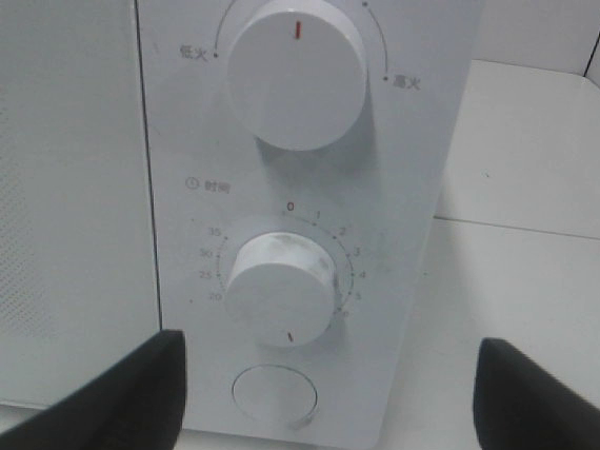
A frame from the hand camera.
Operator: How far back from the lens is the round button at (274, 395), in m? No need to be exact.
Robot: 0.22
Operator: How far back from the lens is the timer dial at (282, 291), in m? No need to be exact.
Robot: 0.17
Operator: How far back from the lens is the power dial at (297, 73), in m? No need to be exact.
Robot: 0.14
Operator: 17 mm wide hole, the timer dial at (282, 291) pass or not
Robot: No
